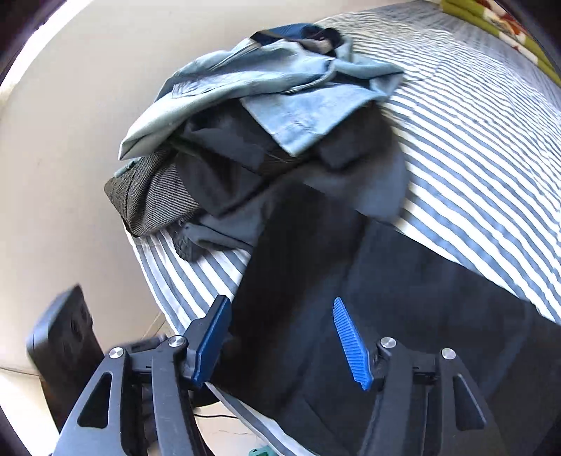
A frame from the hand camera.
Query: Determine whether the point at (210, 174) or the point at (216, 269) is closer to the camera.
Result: the point at (210, 174)
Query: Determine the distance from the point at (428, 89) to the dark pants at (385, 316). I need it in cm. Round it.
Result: 33 centimeters
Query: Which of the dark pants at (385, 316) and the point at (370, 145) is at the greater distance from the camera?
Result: the point at (370, 145)
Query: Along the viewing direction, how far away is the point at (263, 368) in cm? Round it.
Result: 17 centimeters
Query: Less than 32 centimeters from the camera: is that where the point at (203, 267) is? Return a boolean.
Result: true
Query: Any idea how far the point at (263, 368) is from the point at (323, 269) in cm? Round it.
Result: 10 centimeters
